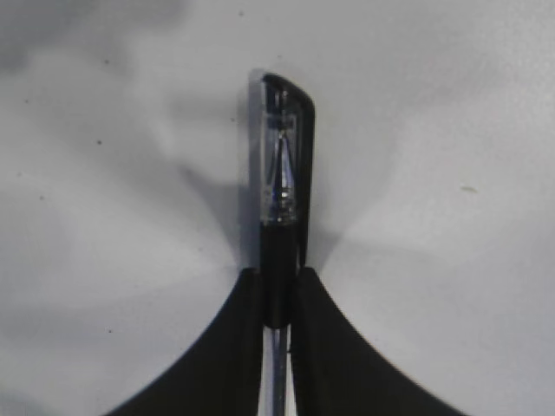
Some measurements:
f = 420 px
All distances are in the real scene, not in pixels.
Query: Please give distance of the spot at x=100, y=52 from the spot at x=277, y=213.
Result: 59mm.
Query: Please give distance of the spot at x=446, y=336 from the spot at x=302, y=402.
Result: 58mm.
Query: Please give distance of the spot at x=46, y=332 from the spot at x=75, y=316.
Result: 13mm.
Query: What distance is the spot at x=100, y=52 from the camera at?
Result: 105mm.
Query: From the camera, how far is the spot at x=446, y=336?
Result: 127mm.
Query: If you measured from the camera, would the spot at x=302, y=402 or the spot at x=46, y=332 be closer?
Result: The spot at x=302, y=402.
